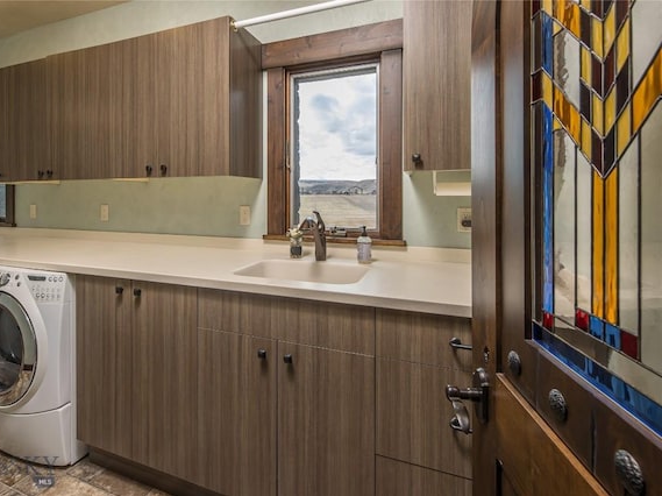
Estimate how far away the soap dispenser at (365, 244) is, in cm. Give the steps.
Edge pixels: (364, 225), (364, 263)
Physical size ~ 17.5 cm
Size in pixels = 263 - 225 = 38 px
Focal length ~ 430 px
Depth = focal length * physical size / size in pixels = 430 * 17.5 / 38 = 198.0 cm
